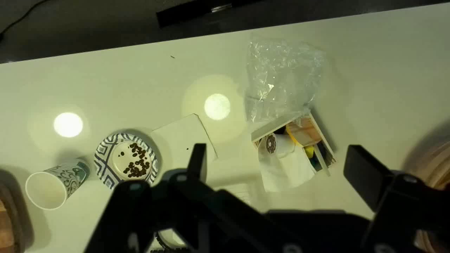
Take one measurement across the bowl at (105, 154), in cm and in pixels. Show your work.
Physical size ≈ 14.6 cm
Edges: (94, 164), (155, 154)
Size in pixels = √((155 - 94)² + (164 - 154)²) = 62 px
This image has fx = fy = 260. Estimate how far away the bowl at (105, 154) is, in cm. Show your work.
Depth = focal length × physical size / size in pixels = 260 × 14.6 / 62 = 61.2 cm
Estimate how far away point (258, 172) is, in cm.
61.5
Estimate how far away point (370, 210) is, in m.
0.619
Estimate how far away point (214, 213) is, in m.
0.087
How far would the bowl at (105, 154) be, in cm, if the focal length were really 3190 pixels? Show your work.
Depth = focal length × physical size / size in pixels = 3190 × 14.6 / 62 = 751.2 cm
